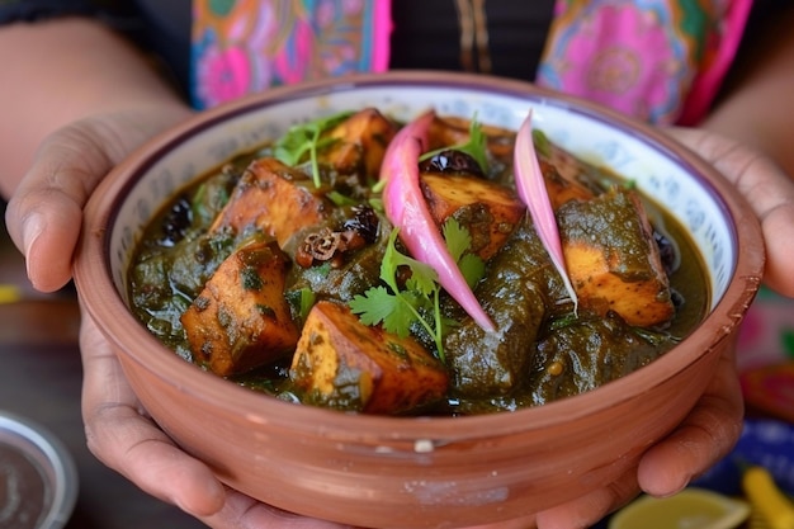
Question: Does the green herb sprig at pixel 416,288 have a width larger than 5.9 centimeters?
Answer: No.

Question: How long is the golden brown paneer piece at pixel 363,365, measured along its longest visible side? Report lengths in centimeters. Number only.
Answer: 4.7

Question: how long the pink onion slice at pixel 419,215 is? Report lengths in centimeters. Number only.
Answer: 7.1

Question: How far is the pink onion slice at pixel 419,215 from where the picture was taken? Report lengths in centimeters. Number only.
Answer: 42.7

